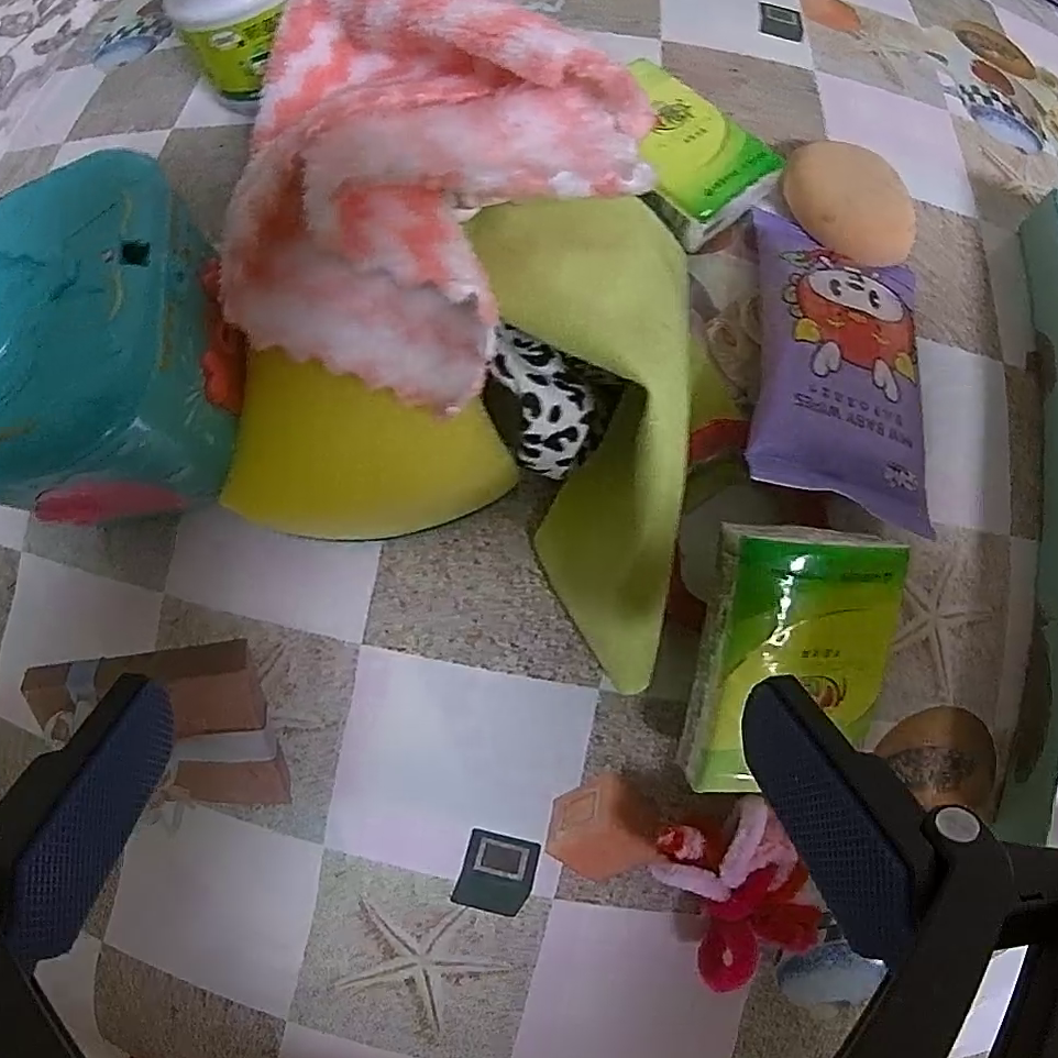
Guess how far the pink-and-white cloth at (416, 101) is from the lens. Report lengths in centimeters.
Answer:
About 14.4 centimeters from the camera.
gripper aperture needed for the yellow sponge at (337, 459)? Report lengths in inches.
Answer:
1.5 inches, roughly.
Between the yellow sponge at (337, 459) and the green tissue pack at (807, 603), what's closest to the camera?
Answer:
The green tissue pack, I think.
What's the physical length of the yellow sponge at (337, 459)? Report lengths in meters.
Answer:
close to 0.071 meters
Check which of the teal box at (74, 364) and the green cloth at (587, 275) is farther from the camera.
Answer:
The green cloth is further away.
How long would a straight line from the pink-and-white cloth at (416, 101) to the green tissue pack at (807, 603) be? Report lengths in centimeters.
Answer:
The distance is about 14.8 centimeters.
